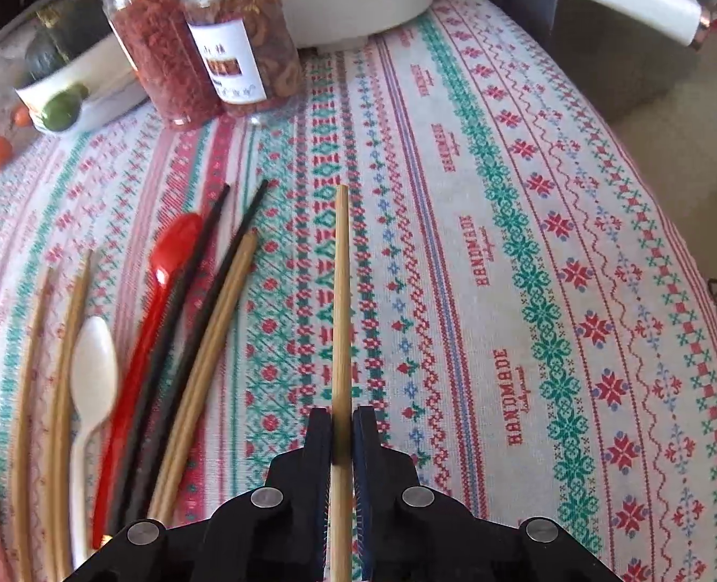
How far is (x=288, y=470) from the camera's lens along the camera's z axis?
86mm

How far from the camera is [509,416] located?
0.475ft

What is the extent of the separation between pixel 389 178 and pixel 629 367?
0.156 metres

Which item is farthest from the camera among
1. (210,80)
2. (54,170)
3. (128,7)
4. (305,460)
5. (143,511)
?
(54,170)

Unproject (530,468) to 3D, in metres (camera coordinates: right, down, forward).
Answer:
(0.069, 0.069, 0.133)

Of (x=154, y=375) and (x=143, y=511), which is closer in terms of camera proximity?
(x=143, y=511)

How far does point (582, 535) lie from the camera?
4.55 inches

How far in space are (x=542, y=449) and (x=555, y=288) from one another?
0.245 feet

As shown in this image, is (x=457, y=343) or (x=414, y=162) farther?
(x=414, y=162)

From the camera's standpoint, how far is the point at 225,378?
0.165 meters

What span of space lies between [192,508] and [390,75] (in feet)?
0.956

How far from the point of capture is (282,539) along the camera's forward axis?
0.211 ft

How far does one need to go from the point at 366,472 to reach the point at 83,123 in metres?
0.340

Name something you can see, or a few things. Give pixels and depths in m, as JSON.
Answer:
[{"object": "red spoon", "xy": [163, 283], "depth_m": 0.188}, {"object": "white spoon", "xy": [90, 373], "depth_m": 0.159}, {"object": "single wooden chopstick", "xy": [341, 293], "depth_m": 0.152}, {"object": "patterned tablecloth", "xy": [527, 272], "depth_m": 0.174}]

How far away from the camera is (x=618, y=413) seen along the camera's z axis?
0.137m

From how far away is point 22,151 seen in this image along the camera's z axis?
0.286m

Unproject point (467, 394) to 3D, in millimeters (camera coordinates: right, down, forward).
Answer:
(44, 41, 151)

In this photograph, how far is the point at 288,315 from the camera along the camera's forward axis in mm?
175
